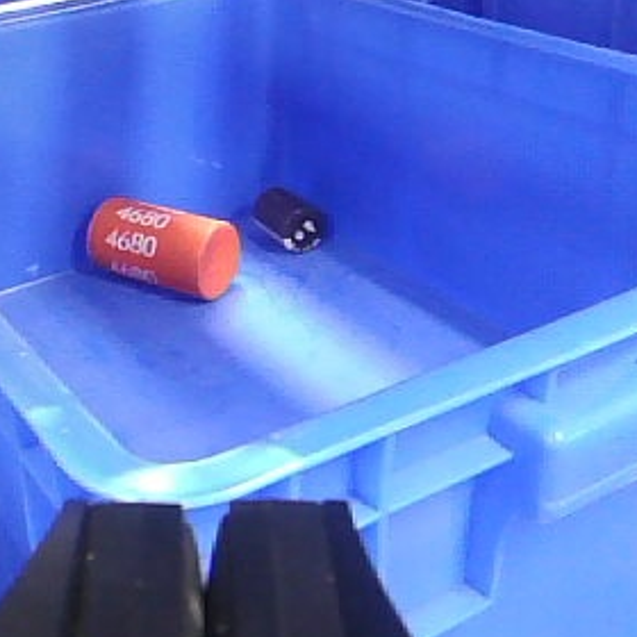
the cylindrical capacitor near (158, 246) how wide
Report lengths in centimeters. I'd put it at 4.2 centimeters.
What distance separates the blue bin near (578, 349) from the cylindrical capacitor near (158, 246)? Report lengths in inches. I get 14.6 inches.
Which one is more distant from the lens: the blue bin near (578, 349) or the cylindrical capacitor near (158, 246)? Farther: the cylindrical capacitor
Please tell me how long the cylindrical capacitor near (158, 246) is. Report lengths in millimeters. I'd put the cylindrical capacitor near (158, 246) at 92 millimeters.
